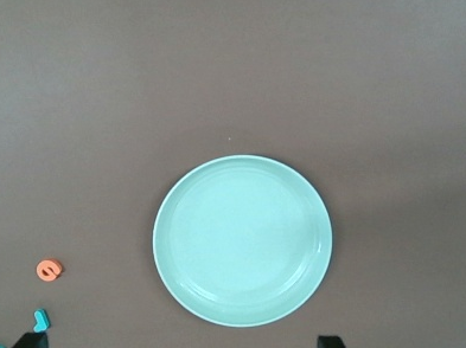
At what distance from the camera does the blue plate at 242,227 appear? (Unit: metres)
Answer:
That's 0.526 m.
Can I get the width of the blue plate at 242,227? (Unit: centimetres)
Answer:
19.8 cm wide.
